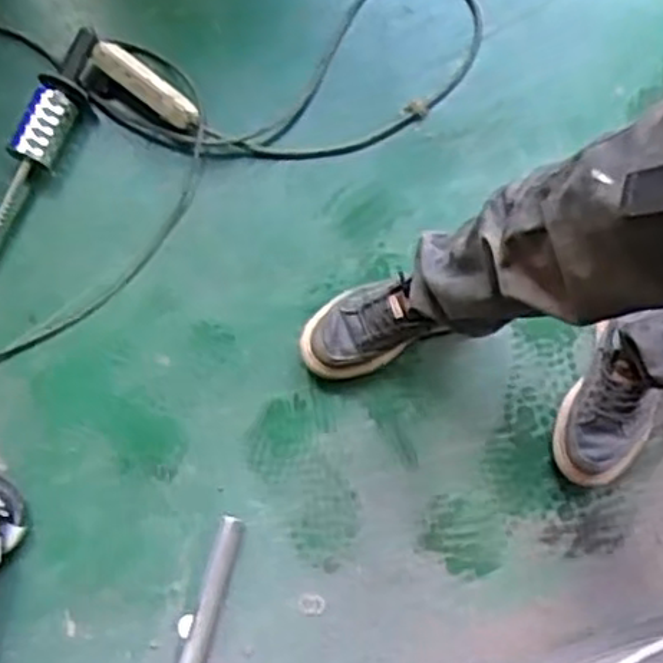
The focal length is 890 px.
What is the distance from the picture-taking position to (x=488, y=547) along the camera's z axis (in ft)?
3.838

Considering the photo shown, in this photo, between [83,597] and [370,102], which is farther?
[370,102]

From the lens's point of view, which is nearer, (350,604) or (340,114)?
(350,604)

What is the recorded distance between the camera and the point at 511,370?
1216 millimetres

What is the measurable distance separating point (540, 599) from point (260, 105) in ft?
2.590

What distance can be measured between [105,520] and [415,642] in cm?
41.8

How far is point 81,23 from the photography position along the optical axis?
1241mm

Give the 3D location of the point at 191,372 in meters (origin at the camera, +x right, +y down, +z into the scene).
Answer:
(-0.188, 0.054, 1.194)

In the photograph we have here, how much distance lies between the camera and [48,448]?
3.797ft

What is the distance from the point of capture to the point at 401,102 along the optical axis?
4.214 feet

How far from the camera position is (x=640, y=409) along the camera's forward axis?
116.2 cm

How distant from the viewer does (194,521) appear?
1.156 metres

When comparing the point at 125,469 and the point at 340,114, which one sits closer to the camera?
the point at 125,469

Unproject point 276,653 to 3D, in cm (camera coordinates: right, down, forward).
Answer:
(-6.9, 39.3, 112.2)

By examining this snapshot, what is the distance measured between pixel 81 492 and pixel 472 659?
0.534 m

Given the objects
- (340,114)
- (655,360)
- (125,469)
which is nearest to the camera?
(655,360)

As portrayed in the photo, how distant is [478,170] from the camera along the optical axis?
127.1 centimetres

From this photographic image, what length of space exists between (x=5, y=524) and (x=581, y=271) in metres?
0.772

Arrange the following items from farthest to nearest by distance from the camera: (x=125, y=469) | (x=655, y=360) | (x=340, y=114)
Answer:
(x=340, y=114)
(x=125, y=469)
(x=655, y=360)

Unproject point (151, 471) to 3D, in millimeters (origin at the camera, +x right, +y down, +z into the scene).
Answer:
(-233, 180, 1160)

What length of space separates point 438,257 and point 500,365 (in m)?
0.231

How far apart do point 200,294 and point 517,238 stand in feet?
1.822

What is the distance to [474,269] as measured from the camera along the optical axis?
96.1 centimetres
